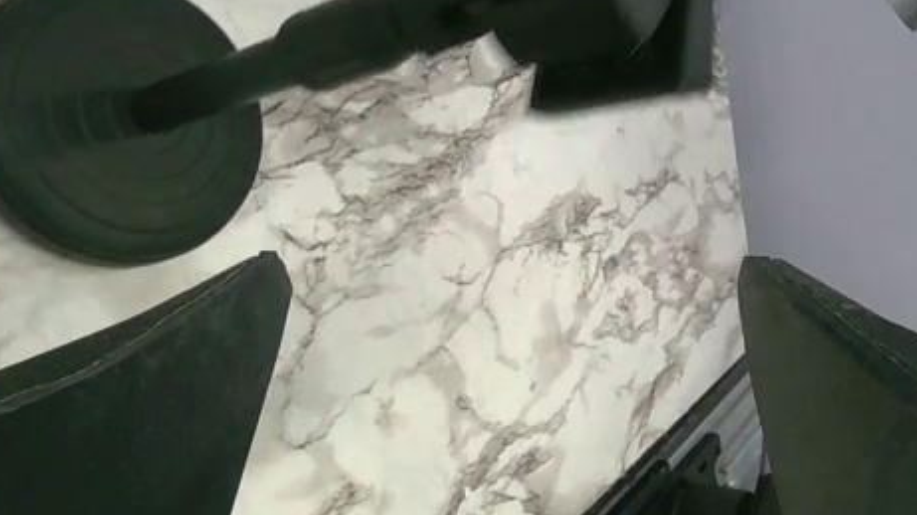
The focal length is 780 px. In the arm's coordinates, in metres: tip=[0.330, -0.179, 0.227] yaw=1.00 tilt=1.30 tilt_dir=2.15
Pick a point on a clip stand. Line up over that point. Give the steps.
Clip stand: pixel (104, 112)
Where the gripper would land: (27, 303)
Error right in the picture ≈ 0.009 m
Error up in the picture ≈ 0.067 m
Picture right, in the arm's axes = (cos(yaw), sin(yaw)) = (cos(1.00), sin(1.00)) = (0.540, 0.841)
Picture up, in the arm's axes = (-sin(yaw), cos(yaw)) = (-0.841, 0.540)
Move = error right · picture right + error up · picture up = 0.009 · (0.540, 0.841) + 0.067 · (-0.841, 0.540) = (-0.051, 0.044) m
Target = tip + move = (0.330, -0.179) + (-0.051, 0.044) = (0.279, -0.135) m
Length of the move = √((-0.051)² + 0.044²) = 0.067 m
Lined up before the move (within 0.02 m)? 0.067 ≥ 0.02, so no
